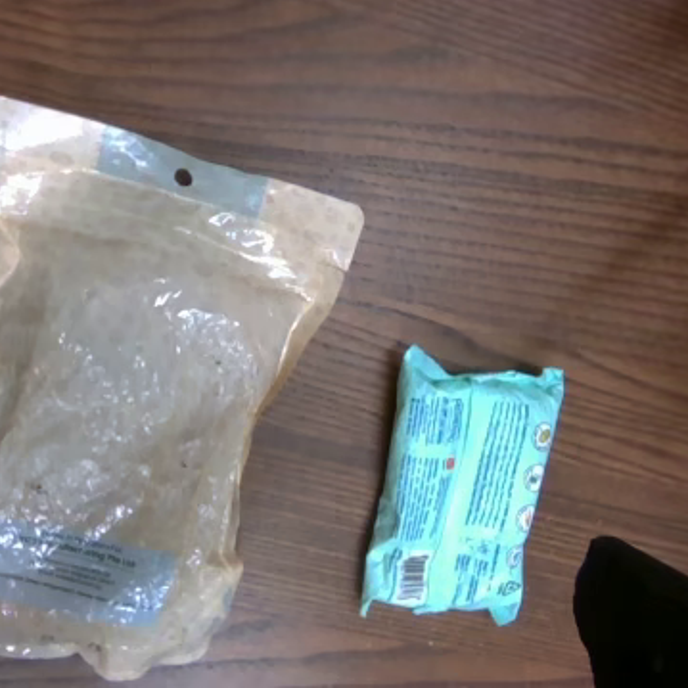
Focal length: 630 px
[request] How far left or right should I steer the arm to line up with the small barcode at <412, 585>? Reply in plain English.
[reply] Compared with the fingertips, the small barcode at <412, 585> sits off to the side by 64 mm right.
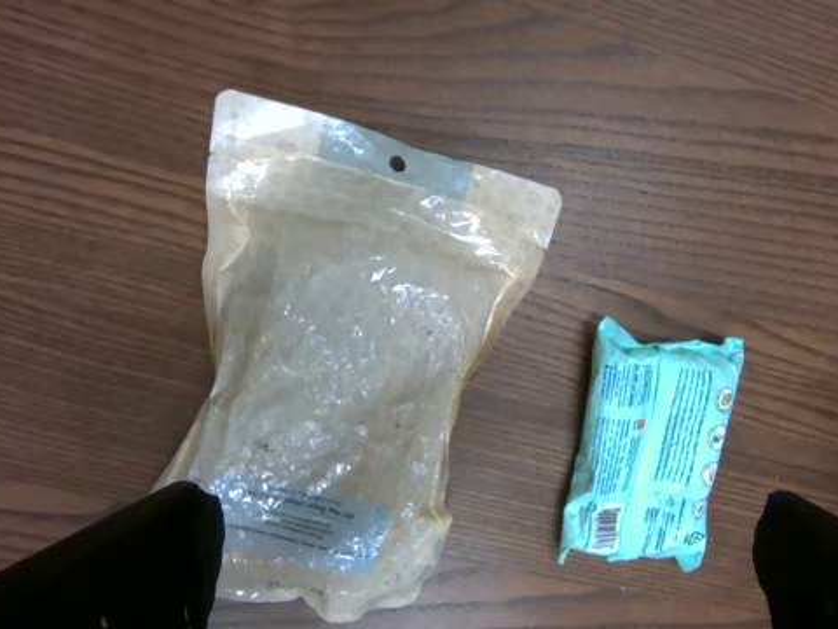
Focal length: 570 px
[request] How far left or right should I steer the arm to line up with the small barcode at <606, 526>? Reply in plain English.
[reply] Compared with the fingertips, the small barcode at <606, 526> sits off to the side by 64 mm right.
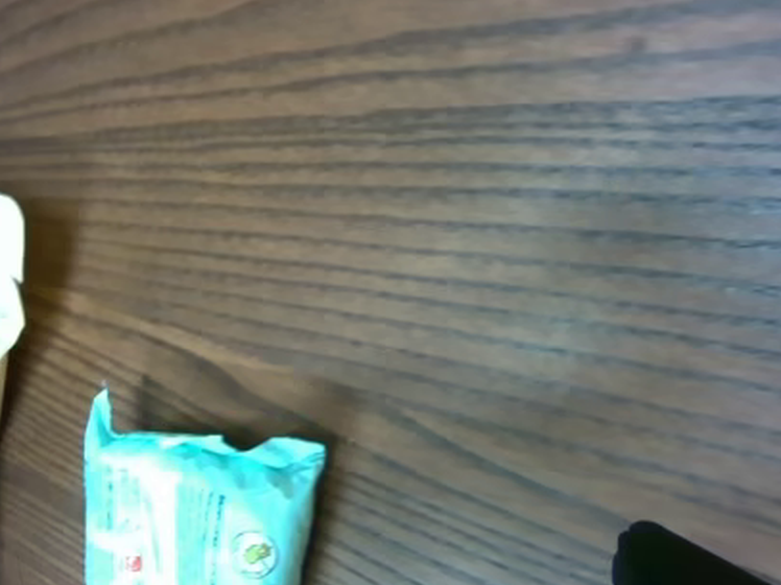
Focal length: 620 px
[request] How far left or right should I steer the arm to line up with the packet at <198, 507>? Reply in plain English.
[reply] Compared with the fingertips, the packet at <198, 507> sits off to the side by 33 mm left.
